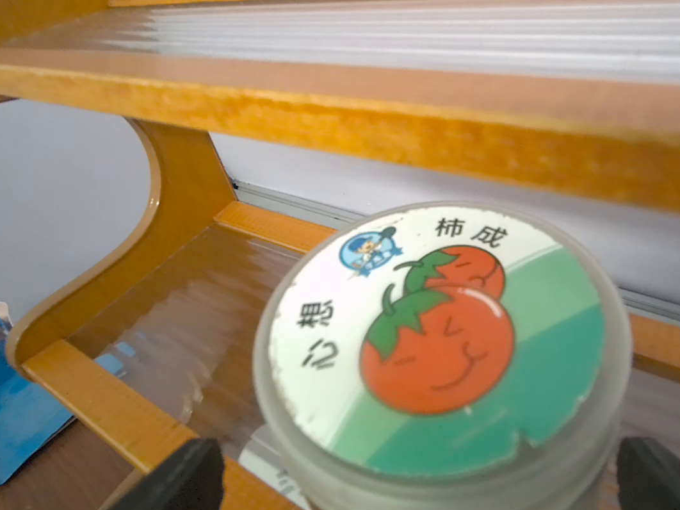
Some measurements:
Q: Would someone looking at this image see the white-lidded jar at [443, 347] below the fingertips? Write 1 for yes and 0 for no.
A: 0
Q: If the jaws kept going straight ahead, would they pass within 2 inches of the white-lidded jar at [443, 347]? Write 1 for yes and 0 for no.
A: 1
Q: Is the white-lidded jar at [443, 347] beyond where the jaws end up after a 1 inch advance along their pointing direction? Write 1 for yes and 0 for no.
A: 0
